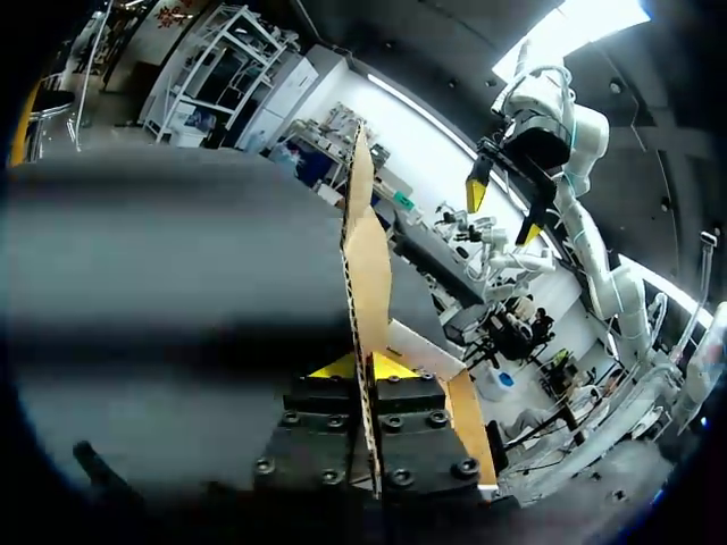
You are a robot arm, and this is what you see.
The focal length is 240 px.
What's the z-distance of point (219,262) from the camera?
218 millimeters.
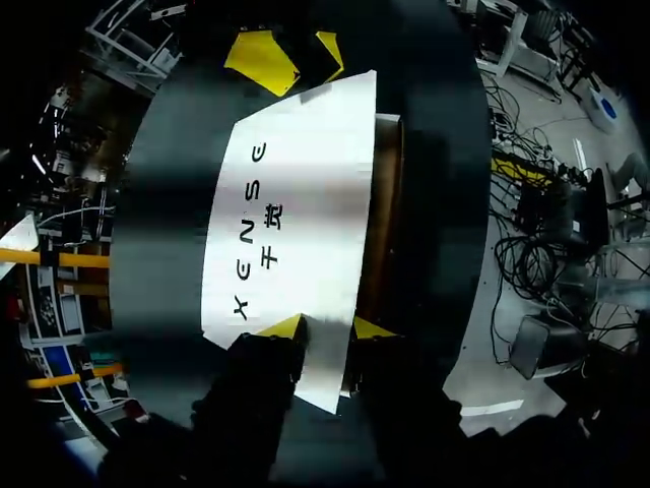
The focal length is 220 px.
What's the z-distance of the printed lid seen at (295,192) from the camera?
120 millimeters.
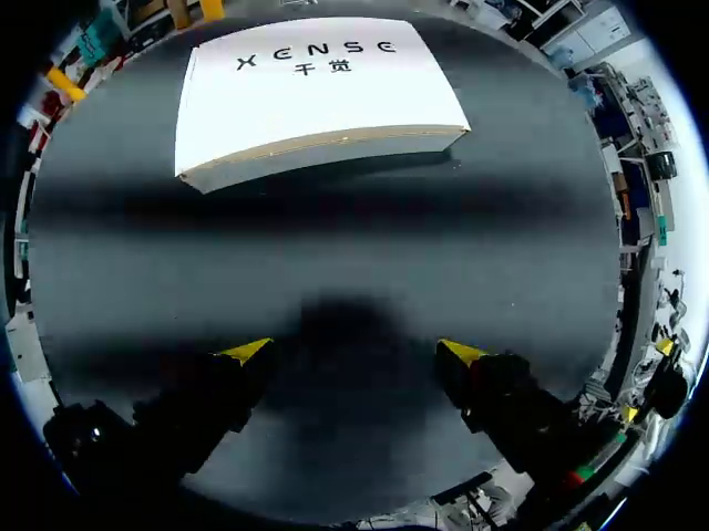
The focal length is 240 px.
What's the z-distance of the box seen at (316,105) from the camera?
114 millimeters.
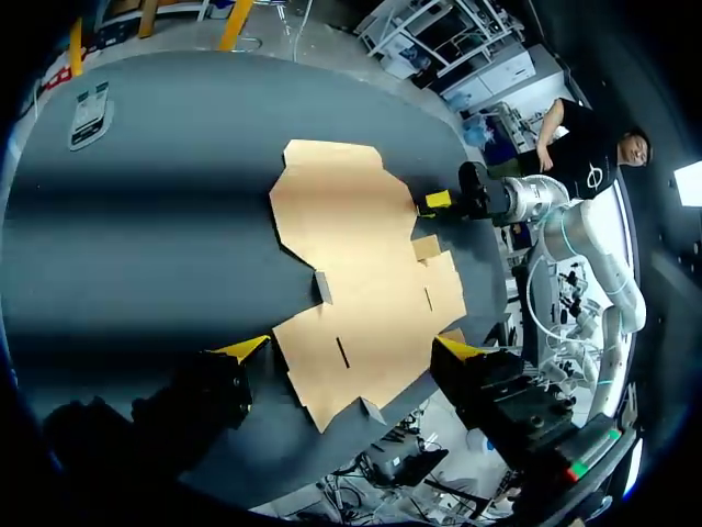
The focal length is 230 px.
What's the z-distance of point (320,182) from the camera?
301 millimeters.
